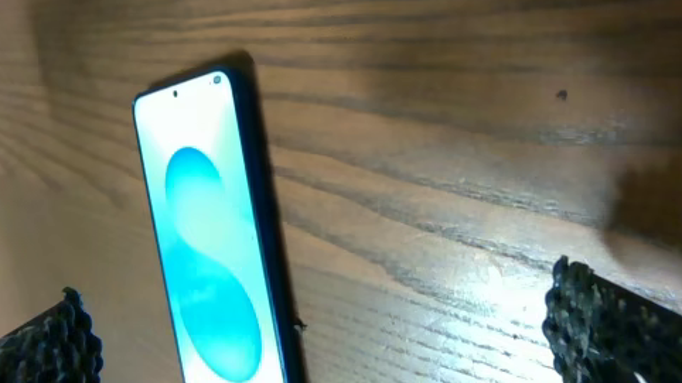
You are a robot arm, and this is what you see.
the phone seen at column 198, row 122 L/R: left
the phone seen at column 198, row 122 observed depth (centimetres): 18.1
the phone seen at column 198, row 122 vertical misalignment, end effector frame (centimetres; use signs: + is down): -0.9
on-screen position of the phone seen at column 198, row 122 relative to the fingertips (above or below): above
